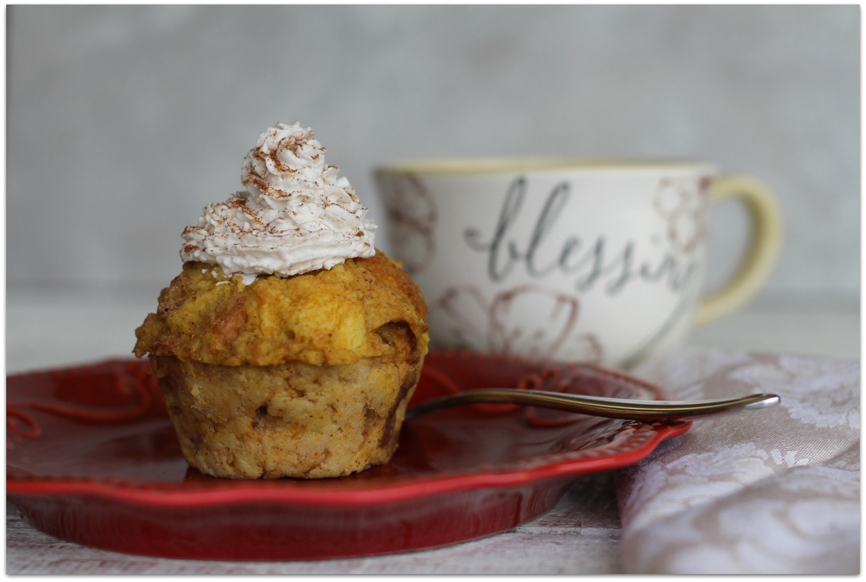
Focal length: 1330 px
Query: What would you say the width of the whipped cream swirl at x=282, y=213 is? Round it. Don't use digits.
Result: Five centimetres
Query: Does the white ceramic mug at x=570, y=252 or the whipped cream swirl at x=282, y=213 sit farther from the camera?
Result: The white ceramic mug
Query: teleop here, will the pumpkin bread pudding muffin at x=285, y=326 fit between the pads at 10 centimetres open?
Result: Yes
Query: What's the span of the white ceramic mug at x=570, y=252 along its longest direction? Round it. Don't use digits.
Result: Fourteen centimetres
